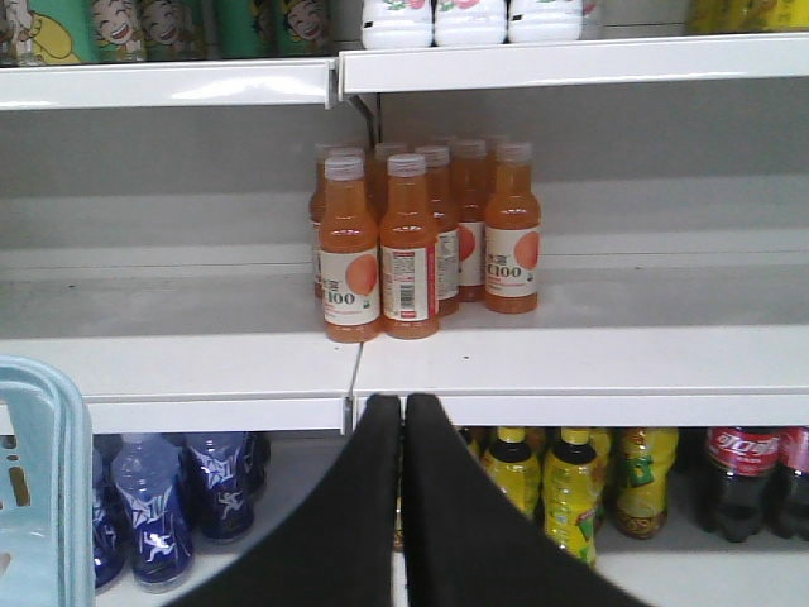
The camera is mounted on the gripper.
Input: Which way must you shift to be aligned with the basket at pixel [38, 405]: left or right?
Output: Left
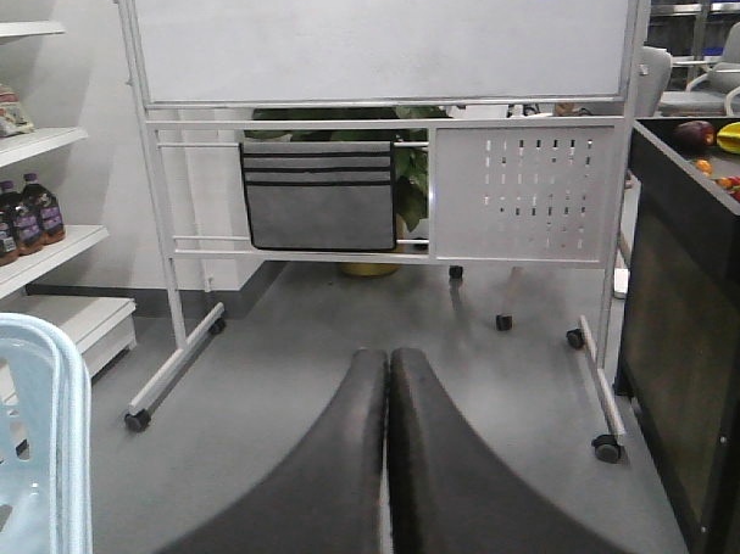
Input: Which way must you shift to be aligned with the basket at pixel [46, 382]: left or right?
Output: Left
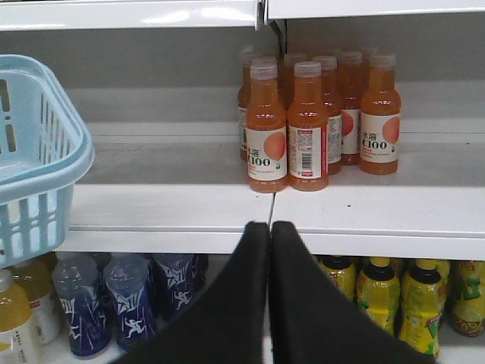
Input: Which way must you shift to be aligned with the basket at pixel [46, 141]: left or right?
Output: Left
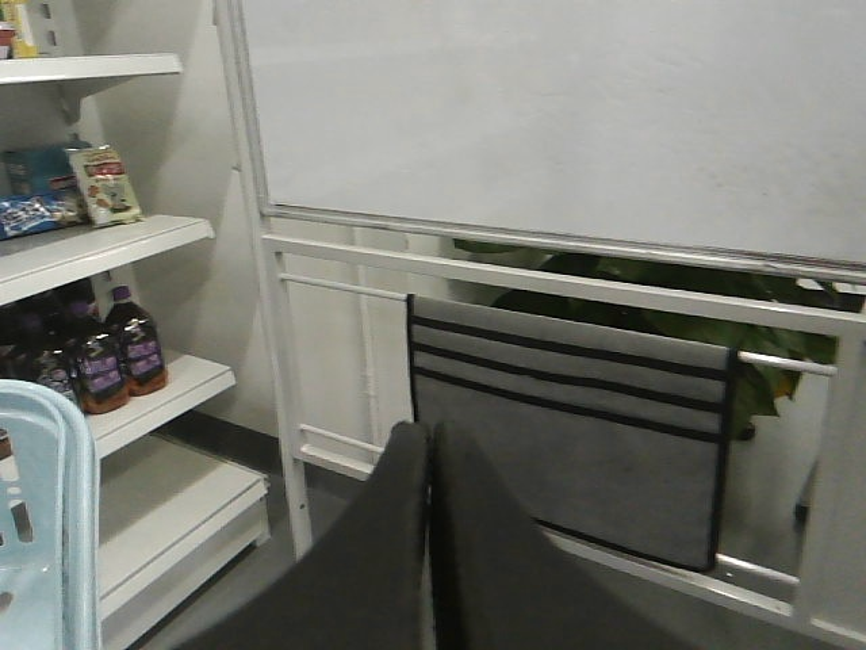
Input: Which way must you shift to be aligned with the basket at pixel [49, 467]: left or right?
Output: Left
